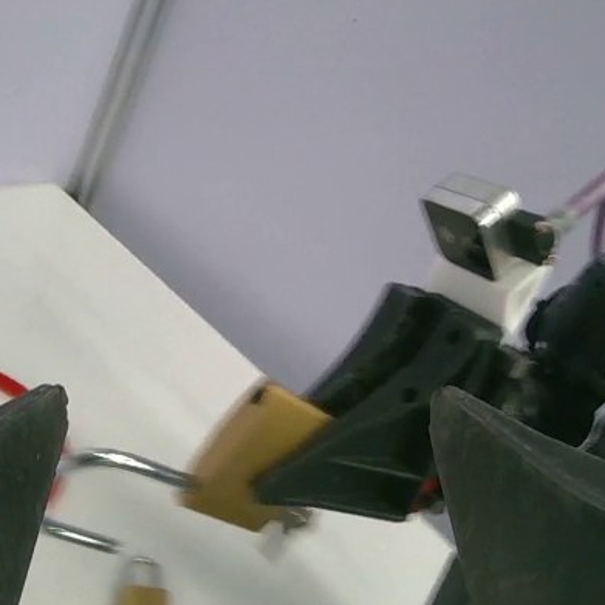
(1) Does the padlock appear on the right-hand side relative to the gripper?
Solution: no
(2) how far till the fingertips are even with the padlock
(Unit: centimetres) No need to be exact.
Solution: 4
